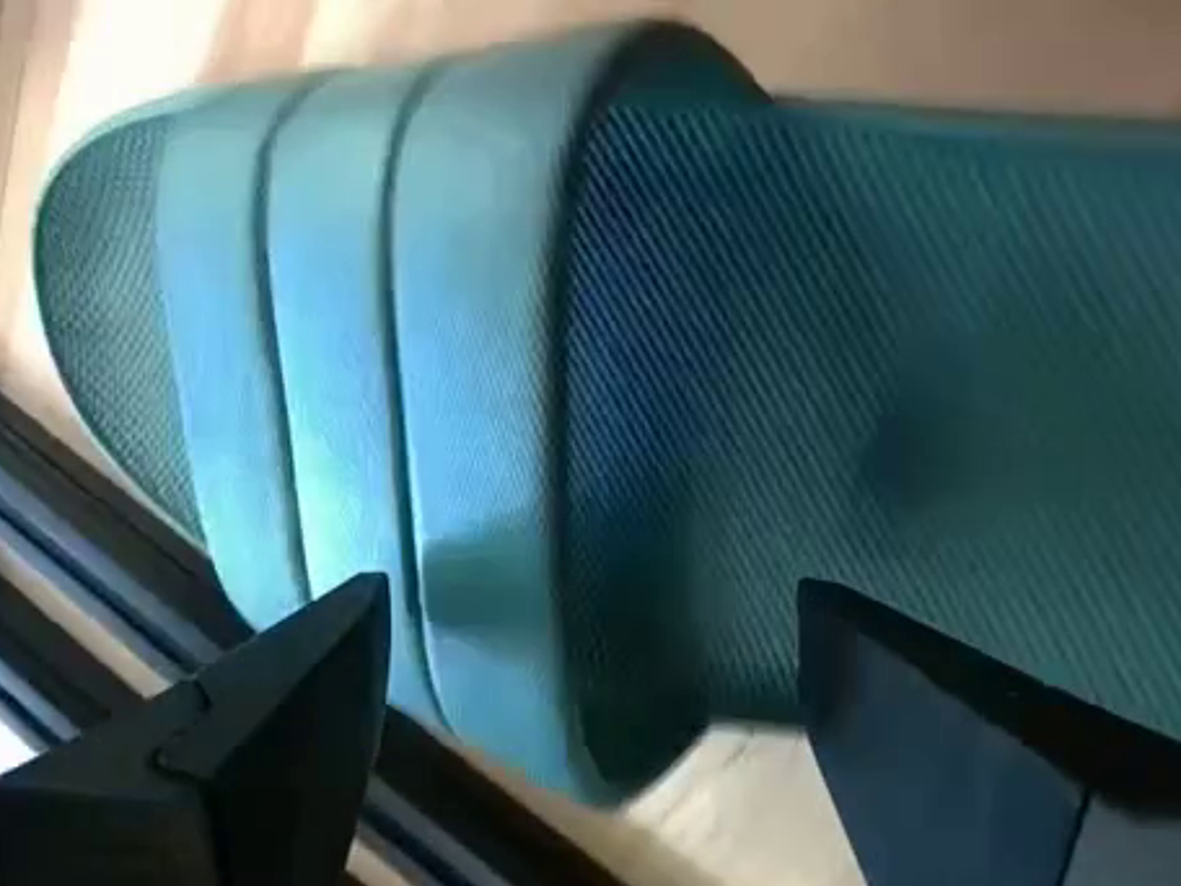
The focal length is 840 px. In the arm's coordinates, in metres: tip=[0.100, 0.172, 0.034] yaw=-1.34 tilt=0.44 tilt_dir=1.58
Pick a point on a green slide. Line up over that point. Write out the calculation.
Green slide: pixel (581, 335)
Spot straight below the gripper: (625, 600)
Error right in the image ≈ -0.005 m
Error up in the image ≈ 0.036 m
Image right, in the arm's axes = (cos(yaw), sin(yaw)) = (cos(-1.34), sin(-1.34)) = (0.229, -0.973)
Image up, in the arm's axes = (-sin(yaw), cos(yaw)) = (0.973, 0.229)
Move = error right · image right + error up · image up = -0.005 · (0.229, -0.973) + 0.036 · (0.973, 0.229) = (0.034, 0.013) m
Target = tip + move = (0.100, 0.172) + (0.034, 0.013) = (0.134, 0.185) m
Distance to move = √(0.034² + 0.013²) = 0.036 m
Lined up to begin with (within 0.02 m)? 0.036 ≥ 0.02, so no
